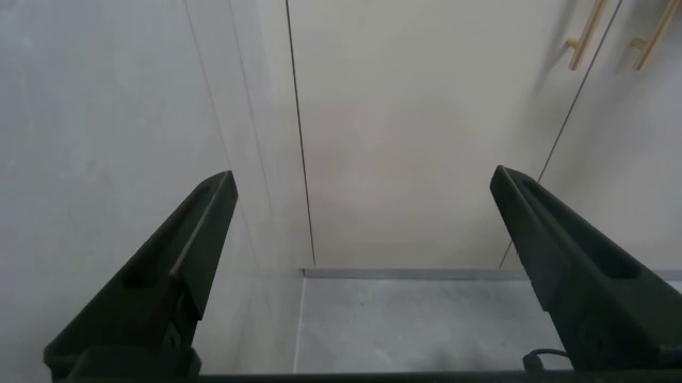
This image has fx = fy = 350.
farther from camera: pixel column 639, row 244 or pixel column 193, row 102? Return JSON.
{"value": "pixel column 639, row 244"}
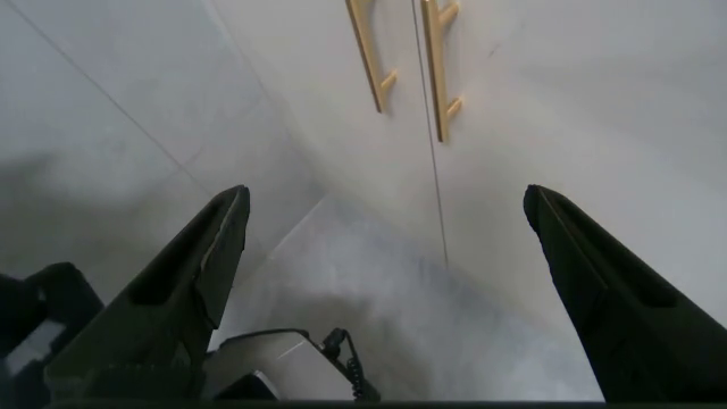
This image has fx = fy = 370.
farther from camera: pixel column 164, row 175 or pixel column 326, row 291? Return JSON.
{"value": "pixel column 326, row 291"}
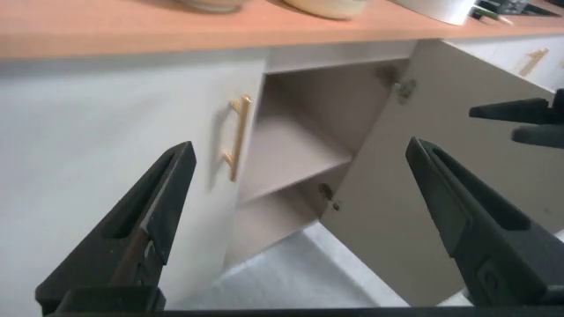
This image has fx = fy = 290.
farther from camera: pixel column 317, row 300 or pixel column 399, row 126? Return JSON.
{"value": "pixel column 317, row 300"}
